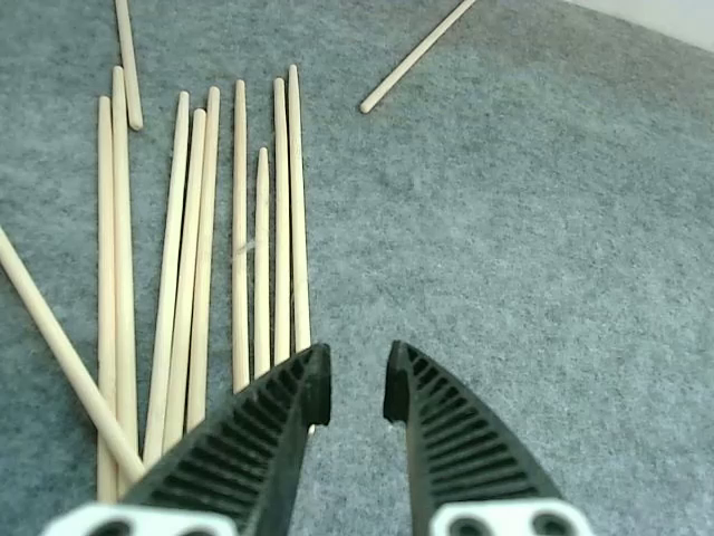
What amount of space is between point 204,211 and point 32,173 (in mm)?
67

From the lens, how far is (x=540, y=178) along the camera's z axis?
288 mm

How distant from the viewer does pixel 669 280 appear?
10.76 inches

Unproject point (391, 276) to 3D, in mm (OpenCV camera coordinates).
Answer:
(10, 3, 221)

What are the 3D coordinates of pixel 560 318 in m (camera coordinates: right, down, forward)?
(0.089, 0.023, 0.236)

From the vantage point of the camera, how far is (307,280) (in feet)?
0.68

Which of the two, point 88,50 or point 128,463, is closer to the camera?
point 128,463

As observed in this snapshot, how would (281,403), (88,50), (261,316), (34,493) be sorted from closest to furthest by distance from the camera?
1. (281,403)
2. (34,493)
3. (261,316)
4. (88,50)

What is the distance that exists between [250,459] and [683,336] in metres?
0.24

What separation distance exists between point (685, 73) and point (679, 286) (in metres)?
0.24

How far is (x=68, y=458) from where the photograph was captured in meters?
0.15

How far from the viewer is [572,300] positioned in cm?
24.4

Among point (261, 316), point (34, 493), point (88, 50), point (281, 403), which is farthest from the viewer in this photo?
point (88, 50)

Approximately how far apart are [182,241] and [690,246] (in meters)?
0.28

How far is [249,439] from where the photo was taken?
0.305 ft

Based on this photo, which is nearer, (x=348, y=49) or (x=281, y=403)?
(x=281, y=403)

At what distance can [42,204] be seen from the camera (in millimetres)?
193

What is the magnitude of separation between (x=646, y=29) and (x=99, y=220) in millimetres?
464

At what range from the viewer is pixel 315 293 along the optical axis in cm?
20.6

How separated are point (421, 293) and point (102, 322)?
0.407 ft

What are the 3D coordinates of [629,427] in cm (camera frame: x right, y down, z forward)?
(11.1, 6.7, 21.5)

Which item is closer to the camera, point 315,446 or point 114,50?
point 315,446

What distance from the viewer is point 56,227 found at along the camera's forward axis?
0.19m
